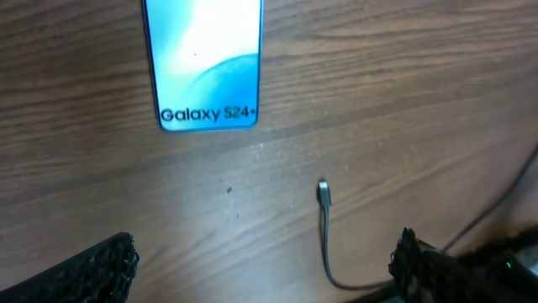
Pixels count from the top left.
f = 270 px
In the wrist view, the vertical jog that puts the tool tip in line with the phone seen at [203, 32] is 64 millimetres up.
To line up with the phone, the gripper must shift left.
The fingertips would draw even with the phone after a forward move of 124 millimetres.
